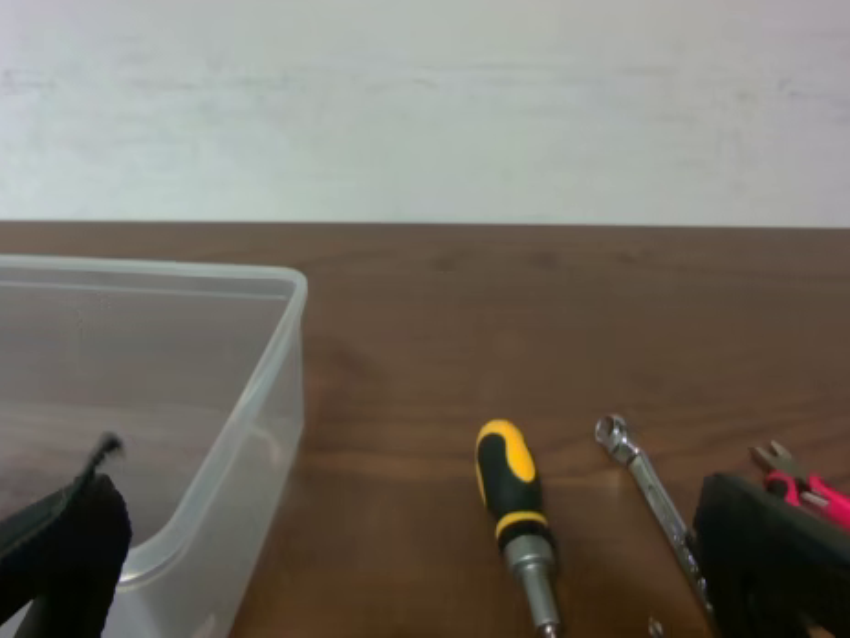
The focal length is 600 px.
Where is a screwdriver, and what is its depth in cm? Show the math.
Location: (506, 470)
Endpoints: (497, 537), (546, 521)
Size in the image = √((546 − 497)² + (537 − 521)²) = 52 px
Actual size ≈ 2.3 cm
Depth = focal length × actual size / size in the image = 600 × 2.3 / 52 = 26.5 cm
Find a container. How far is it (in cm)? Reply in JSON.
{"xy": [4, 354], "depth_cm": 33.4}
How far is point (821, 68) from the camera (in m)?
0.52
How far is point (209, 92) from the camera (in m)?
0.56
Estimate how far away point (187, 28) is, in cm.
53.4
